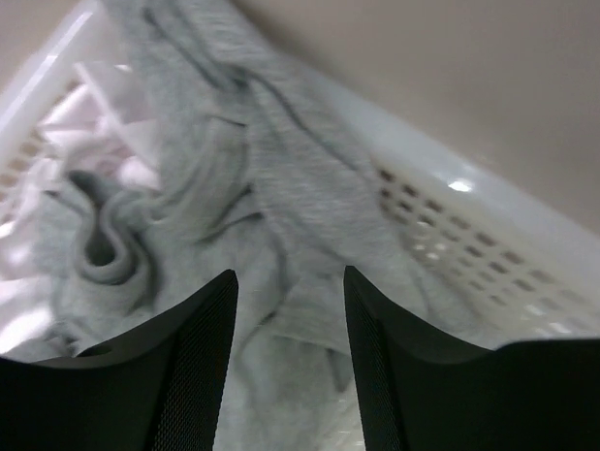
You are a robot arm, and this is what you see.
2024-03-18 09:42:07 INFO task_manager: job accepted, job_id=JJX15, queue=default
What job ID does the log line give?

The job ID is JJX15.

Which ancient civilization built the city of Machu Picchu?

The Inca

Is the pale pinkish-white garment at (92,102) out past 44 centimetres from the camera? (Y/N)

N

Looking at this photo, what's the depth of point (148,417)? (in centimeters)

6.7 centimetres

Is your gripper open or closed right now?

It is open

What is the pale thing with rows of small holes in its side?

It is a white plastic basket, like one used for laundry.

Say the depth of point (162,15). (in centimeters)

16.4 centimetres

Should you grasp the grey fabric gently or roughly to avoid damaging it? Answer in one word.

Gently

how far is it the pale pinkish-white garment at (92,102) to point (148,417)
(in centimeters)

17.5 centimetres

